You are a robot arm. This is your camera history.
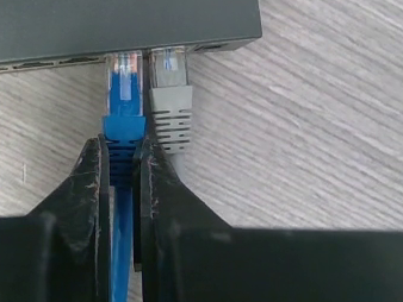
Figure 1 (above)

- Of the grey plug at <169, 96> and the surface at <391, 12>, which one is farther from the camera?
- The surface at <391, 12>.
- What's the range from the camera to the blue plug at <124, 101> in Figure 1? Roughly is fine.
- ~0.14 m.
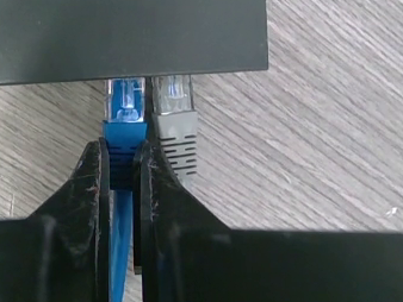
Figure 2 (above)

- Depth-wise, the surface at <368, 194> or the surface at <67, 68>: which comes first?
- The surface at <67, 68>.
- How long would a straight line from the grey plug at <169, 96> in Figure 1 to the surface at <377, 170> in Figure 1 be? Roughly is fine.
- ~0.09 m.
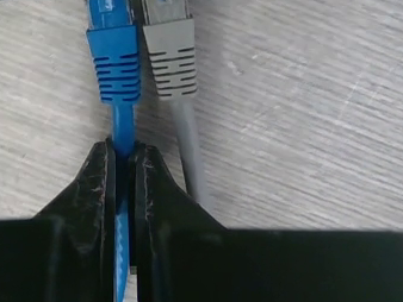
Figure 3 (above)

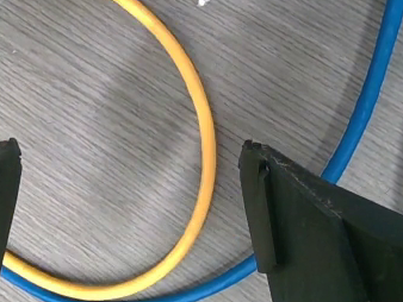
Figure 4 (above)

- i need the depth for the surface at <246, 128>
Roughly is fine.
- ~0.20 m.
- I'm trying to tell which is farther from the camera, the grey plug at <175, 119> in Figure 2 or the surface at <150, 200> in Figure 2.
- The grey plug at <175, 119> in Figure 2.
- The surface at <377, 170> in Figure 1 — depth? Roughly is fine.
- ~0.19 m.
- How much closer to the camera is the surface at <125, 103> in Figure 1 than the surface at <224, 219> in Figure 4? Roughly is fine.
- 0.07 m.
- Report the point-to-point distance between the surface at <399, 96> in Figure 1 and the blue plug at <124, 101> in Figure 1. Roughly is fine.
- ~0.11 m.
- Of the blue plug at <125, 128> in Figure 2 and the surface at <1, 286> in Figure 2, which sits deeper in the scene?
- The blue plug at <125, 128> in Figure 2.
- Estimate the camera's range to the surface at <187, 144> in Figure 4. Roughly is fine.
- ~0.20 m.
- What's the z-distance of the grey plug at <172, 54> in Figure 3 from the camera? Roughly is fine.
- ~0.12 m.
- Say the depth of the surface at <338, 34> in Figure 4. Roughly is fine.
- ~0.19 m.
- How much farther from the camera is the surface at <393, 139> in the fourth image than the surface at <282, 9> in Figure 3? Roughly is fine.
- 0.06 m.
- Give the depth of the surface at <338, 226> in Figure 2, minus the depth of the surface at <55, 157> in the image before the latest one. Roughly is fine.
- 0.04 m.
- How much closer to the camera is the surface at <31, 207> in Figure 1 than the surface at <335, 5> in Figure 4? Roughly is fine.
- 0.03 m.
